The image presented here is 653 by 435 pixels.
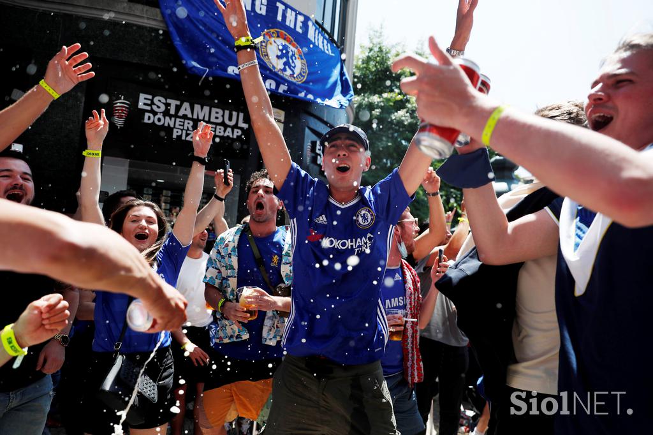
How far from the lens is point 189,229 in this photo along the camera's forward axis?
13.3ft

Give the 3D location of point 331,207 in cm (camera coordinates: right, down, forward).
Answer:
(3, -6, 313)

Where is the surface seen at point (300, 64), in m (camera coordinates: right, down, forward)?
(-0.56, -3.22, 10.79)

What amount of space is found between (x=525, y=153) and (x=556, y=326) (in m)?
1.22

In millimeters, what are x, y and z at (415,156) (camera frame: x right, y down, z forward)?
(522, -357, 3016)

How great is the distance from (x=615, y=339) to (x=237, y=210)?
10.1 metres

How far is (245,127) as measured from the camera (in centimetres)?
1068

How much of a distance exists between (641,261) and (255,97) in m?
2.14

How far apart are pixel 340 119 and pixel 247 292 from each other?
10459 mm

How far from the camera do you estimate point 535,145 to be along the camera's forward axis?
3.84ft

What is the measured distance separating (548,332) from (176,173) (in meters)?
10.9

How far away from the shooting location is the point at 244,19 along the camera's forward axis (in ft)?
9.87

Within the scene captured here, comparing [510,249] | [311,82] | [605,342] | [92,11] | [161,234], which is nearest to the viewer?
[605,342]

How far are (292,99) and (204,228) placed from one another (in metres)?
6.88

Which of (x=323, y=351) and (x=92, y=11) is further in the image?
(x=92, y=11)

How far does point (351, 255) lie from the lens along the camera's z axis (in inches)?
117

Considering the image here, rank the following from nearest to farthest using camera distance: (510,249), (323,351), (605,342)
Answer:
(605,342) → (510,249) → (323,351)

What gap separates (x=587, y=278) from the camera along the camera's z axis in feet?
5.67

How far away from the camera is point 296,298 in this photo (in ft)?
9.89

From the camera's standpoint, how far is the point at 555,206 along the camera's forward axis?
2.12 m

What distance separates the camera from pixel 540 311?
2160 mm

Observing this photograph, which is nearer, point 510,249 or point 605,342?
point 605,342

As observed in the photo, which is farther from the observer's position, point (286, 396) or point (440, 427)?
point (440, 427)
